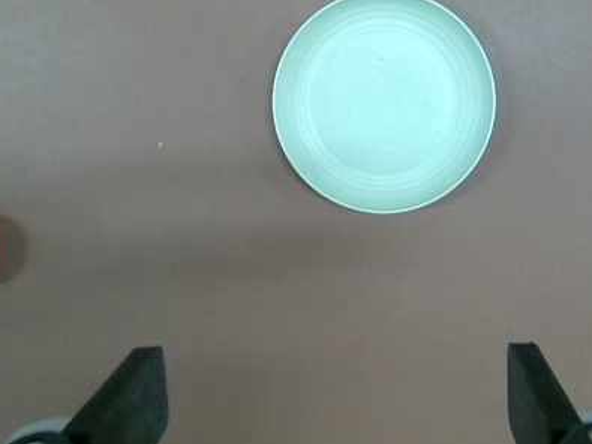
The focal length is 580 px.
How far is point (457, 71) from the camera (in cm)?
59.5
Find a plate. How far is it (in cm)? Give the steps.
Pixel: (382, 93)
Opposite edges: (273, 101), (495, 101)
Span in pixels = 495 - 273 = 222 px
Actual span ≈ 22.5 cm
Distance from the camera = focal length · actual span / span in pixels = 580 · 22.5 / 222 = 58.8 cm
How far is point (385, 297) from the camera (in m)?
0.626
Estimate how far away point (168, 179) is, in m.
0.622
